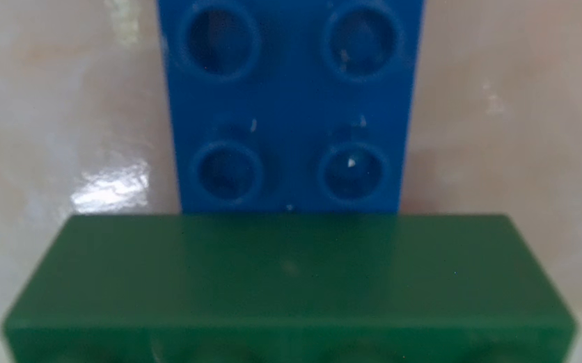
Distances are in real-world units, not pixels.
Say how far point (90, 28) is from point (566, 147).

8.0 cm.

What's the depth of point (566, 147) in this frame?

8.2 cm.

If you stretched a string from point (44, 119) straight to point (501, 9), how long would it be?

7.4 cm.

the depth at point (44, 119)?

7.5 cm.

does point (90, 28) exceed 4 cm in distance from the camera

Yes.

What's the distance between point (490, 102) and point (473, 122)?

0.4 cm.

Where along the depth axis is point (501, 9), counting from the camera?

7.0 cm.

